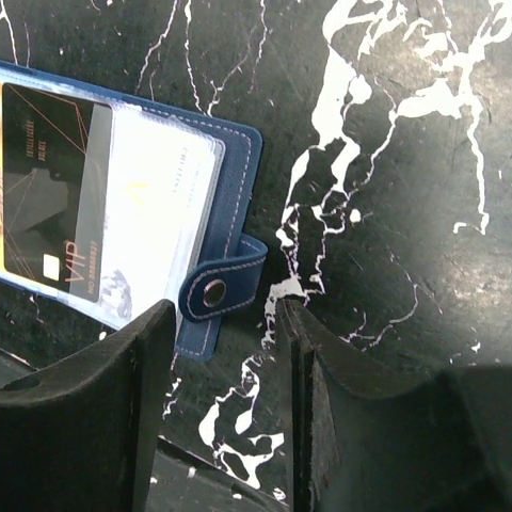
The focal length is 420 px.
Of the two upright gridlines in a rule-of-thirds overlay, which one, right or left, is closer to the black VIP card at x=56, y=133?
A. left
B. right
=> A
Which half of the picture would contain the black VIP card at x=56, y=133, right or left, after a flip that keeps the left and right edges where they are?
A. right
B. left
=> B
